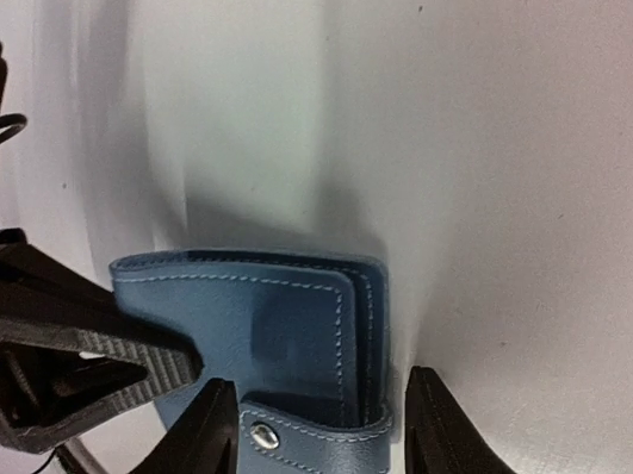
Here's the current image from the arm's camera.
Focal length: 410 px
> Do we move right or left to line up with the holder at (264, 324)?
Left, I think.
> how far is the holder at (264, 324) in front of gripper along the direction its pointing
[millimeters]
That'd be 13 mm.
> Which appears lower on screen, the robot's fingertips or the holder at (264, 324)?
In the picture, the robot's fingertips appear lower than the holder at (264, 324).
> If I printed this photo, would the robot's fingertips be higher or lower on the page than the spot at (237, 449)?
In the photo, the robot's fingertips appear higher than the spot at (237, 449).
